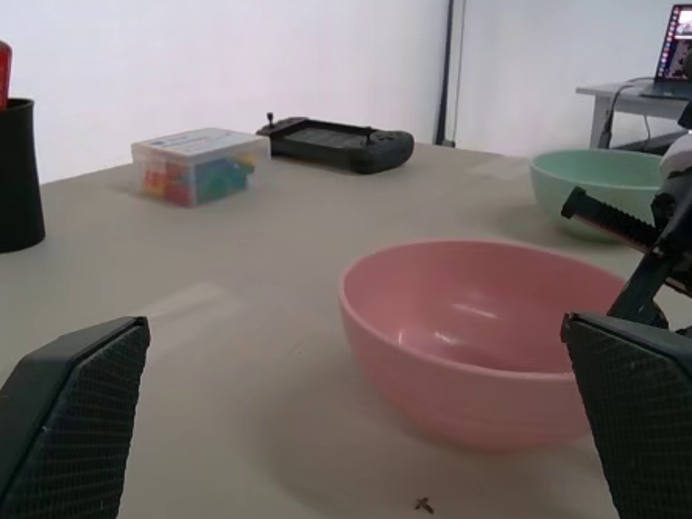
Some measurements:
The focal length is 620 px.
(1) Which one is more in the foreground, the spot at column 289, row 468 or the spot at column 371, row 164?
Solution: The spot at column 289, row 468.
(2) Which one is more in the foreground, the spot at column 624, row 295 or the spot at column 686, row 409?
Solution: The spot at column 686, row 409.
(3) Which one is more in the foreground, the spot at column 367, row 348 or the spot at column 33, row 248?
Solution: The spot at column 367, row 348.
(4) What is the depth value of the spot at column 139, row 180?
Solution: Around 70.8 centimeters.
(5) Please estimate how far the spot at column 33, row 248 lies from the spot at column 371, row 164.
Solution: Around 39.9 centimeters.
(6) Kindly provide the distance between the spot at column 289, row 468 and the spot at column 139, row 180.
Solution: Around 51.9 centimeters.
(7) how far apart the spot at column 624, row 295 and the spot at column 686, row 409
Solution: Around 19.2 centimeters.
